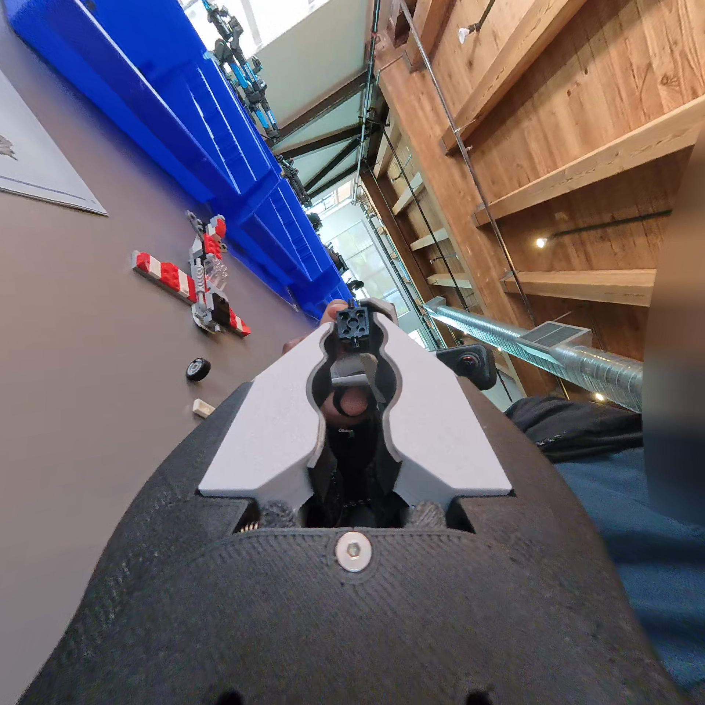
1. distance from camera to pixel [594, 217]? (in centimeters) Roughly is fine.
309 centimetres.
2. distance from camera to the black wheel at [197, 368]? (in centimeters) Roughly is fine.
19 centimetres.
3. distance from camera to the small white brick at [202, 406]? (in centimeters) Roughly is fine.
18 centimetres.
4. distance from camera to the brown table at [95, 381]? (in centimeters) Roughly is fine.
13 centimetres.
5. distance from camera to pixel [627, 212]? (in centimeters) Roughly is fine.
275 centimetres.
